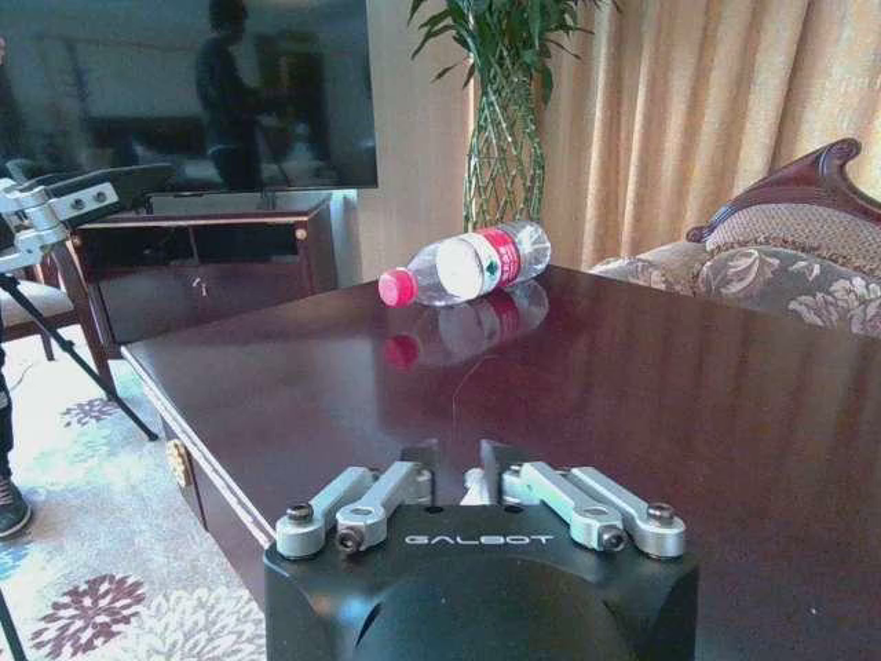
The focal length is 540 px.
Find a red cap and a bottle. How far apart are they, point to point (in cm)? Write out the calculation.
Red cap: at (399, 288), depth ≈ 46.7 cm
Bottle: at (457, 269), depth ≈ 51.1 cm
Offset across the image ≈ 5.6 cm
Depth offset = 51.1 - 46.7 = 4.4 cm
Distance = √(offset across the image² + depth offset²) = √(5.6² + 4.4²) = 7.1 cm
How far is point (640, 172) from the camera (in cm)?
224.1
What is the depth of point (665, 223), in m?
2.283
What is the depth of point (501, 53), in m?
1.820
